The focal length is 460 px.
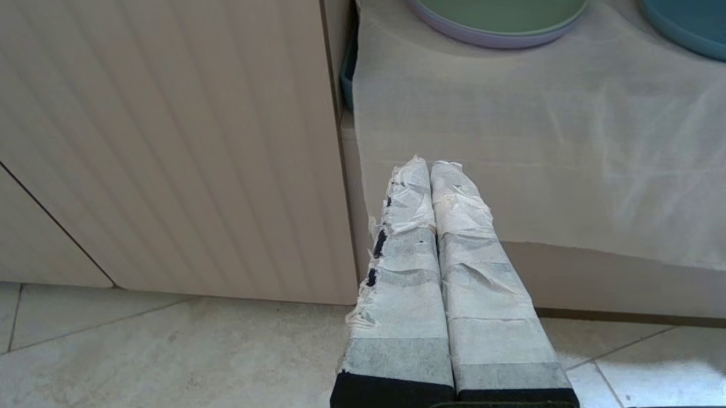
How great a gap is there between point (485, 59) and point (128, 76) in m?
0.334

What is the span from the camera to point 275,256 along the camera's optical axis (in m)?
0.661

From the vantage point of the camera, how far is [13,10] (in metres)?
0.399

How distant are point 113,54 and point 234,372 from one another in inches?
20.41

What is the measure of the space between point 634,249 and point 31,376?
915 mm

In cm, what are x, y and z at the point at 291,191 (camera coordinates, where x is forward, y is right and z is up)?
(54.4, -8.2, 1.4)

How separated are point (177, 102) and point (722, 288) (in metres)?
0.751

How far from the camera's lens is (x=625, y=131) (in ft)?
1.425

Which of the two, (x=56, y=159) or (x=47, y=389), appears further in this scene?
(x=47, y=389)

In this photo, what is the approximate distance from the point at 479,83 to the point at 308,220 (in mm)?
268

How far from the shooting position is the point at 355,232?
1.983 feet

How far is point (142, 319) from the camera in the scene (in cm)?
81.6

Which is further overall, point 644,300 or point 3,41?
point 644,300

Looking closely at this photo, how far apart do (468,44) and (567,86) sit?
10.4 cm

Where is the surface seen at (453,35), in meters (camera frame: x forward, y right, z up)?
(0.449, 0.090, 0.166)

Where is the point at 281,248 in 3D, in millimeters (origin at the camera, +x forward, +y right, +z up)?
(642, -109, -62)

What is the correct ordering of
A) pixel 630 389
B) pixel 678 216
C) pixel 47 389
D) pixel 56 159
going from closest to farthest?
pixel 678 216 → pixel 56 159 → pixel 630 389 → pixel 47 389

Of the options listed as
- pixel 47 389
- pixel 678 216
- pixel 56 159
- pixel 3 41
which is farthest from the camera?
pixel 47 389

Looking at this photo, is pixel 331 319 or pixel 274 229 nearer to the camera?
pixel 274 229

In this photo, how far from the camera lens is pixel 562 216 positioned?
511 mm

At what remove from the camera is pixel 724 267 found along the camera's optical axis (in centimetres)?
51.6

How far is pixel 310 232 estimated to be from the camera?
0.607 m

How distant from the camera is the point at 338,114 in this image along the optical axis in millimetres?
459
